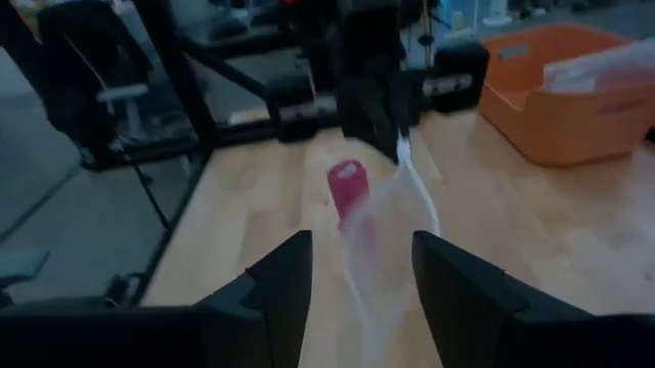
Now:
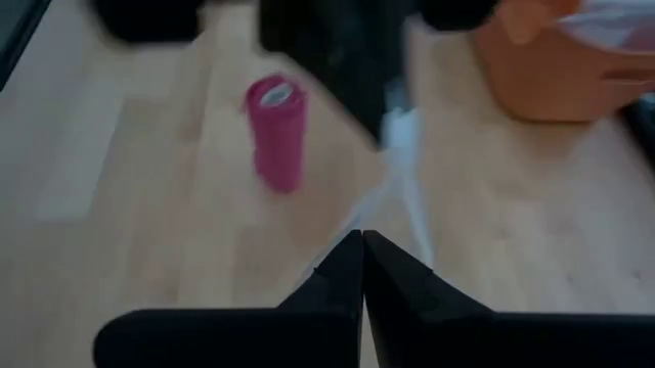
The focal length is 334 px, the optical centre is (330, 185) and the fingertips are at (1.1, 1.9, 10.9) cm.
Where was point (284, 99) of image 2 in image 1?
[352, 173]
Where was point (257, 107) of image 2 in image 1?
[337, 178]
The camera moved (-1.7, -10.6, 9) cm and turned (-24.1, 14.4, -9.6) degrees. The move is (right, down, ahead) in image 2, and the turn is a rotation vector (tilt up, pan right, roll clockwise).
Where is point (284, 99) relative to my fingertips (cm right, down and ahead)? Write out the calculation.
Match in image 1: (352, 173)
Lens distortion: small
Corrected for the turn = (352, 173) rotated by (24.1, -14.4, 9.6) degrees = (279, 16)
Shift in y = 16 - 99 = -83 px
Pixels from centre = 16 - 185 = -169 px
Depth = (focal length × move down - pixels from centre × move ahead) / shift = (334 × (-10.6) - (-169) × 9) / (-83) = (-3540.4 - (-1521)) / (-83) = -2019.4 / (-83) = 24.3 cm
Right of the camera = (x - centre x) × depth / focal length = (284 - 330) × 24.3 / 334 = -3.3 cm
Down from the camera = (y - centre y) × depth / focal length = (99 - 185) × 24.3 / 334 = -6.3 cm
Offset = (right, down, depth) - fingertips = (-3.3, -6.3, 24.3) - (1.1, 1.9, 10.9) = (-4.4, -8.2, 13.4) cm
Between the fingers? no
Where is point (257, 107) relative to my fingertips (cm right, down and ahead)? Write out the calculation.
Match in image 1: (337, 178)
Lens distortion: small
Corrected for the turn = (337, 178) rotated by (24.1, -14.4, 9.6) degrees = (261, 18)
Shift in y = 18 - 107 = -89 px
Pixels from centre = 18 - 185 = -167 px
Depth = (focal length × move down - pixels from centre × move ahead) / shift = (334 × (-10.6) - (-167) × 9) / (-89) = (-3540.4 - (-1503)) / (-89) = -2037.4 / (-89) = 22.9 cm
Right of the camera = (x - centre x) × depth / focal length = (257 - 330) × 22.9 / 334 = -5.0 cm
Down from the camera = (y - centre y) × depth / focal length = (107 - 185) × 22.9 / 334 = -5.3 cm
Offset = (right, down, depth) - fingertips = (-5.0, -5.3, 22.9) - (1.1, 1.9, 10.9) = (-6.1, -7.2, 12.0) cm
Between the fingers? no
